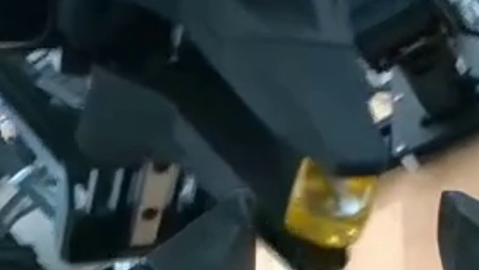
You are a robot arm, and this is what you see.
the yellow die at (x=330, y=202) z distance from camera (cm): 10.0
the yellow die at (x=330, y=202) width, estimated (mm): 15
